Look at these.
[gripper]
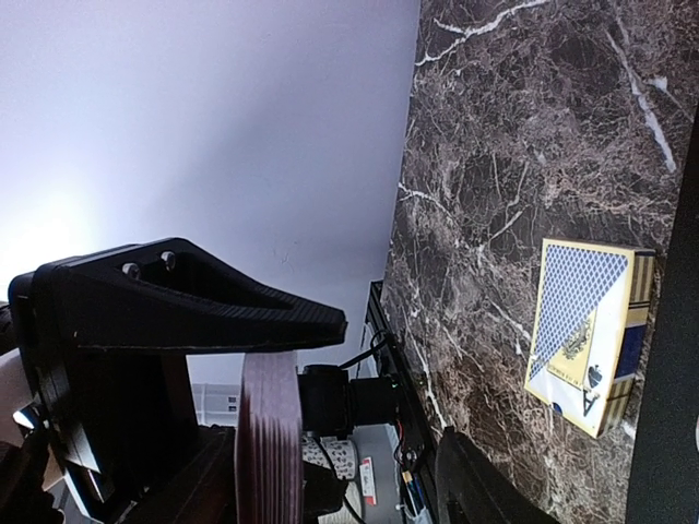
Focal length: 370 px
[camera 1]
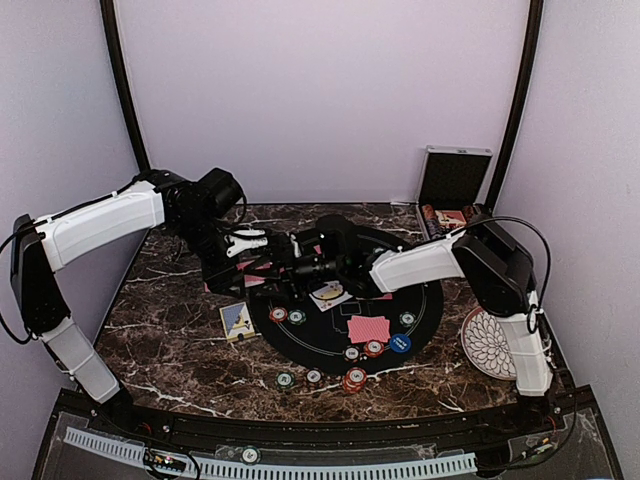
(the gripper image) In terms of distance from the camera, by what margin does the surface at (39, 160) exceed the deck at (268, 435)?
35.9 cm
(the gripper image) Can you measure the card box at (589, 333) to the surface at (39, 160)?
66.4 cm
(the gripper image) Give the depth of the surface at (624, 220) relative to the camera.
14.7 cm
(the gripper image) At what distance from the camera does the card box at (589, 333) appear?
14.9 cm
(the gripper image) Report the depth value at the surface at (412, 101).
43.1 cm
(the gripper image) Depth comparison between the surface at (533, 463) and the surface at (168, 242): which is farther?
the surface at (533, 463)
